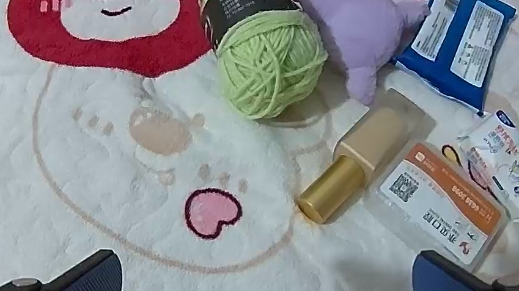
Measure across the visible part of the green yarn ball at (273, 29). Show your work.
True size ≈ 6.8 cm
Endpoints: (213, 49), (310, 18)
Apparent size = sqrt((310 - 213)^2 + (49 - 18)^2) = 102 px
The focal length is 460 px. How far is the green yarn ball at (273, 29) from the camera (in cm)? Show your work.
Depth = focal length * true size / apparent size = 460 * 6.8 / 102 = 30.7 cm
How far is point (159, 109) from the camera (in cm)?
33.6
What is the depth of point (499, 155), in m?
0.302
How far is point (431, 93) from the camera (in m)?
0.344
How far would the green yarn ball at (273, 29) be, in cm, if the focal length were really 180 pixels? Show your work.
Depth = focal length * true size / apparent size = 180 * 6.8 / 102 = 12.0 cm
